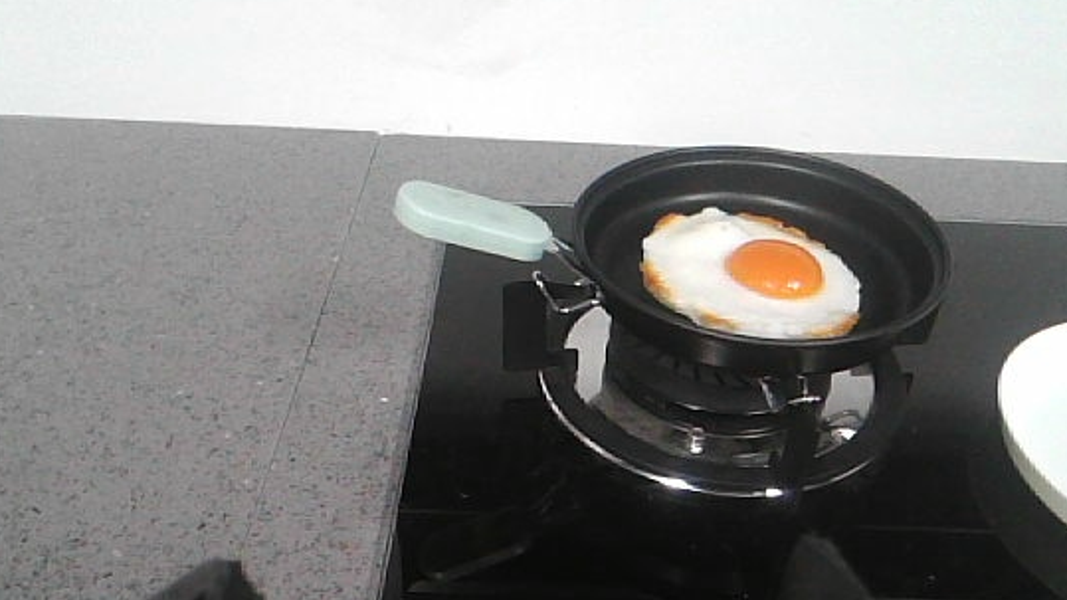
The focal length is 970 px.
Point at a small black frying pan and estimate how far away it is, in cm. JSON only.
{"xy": [776, 181], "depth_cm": 48.5}
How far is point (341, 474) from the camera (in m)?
0.434
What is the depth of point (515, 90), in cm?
67.4
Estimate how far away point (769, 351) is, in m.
0.368
